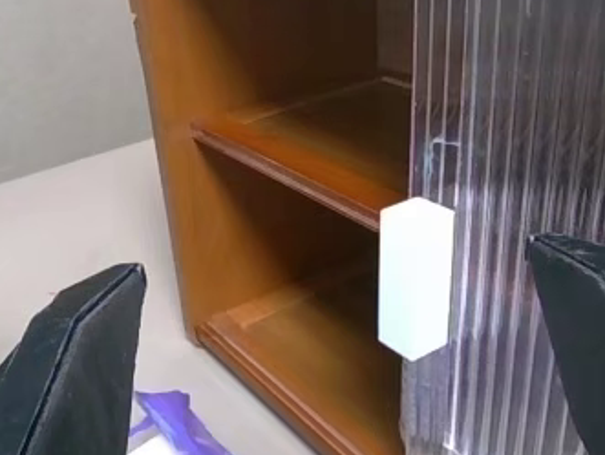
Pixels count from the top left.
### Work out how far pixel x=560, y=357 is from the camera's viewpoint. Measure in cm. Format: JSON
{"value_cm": 10.2}

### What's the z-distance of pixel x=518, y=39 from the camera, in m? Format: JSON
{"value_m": 0.221}

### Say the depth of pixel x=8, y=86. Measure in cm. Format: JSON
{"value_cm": 88.4}

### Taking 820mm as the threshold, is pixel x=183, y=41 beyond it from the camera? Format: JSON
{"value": false}

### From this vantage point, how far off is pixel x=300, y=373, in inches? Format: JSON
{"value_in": 16.0}

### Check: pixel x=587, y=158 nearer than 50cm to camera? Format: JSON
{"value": true}

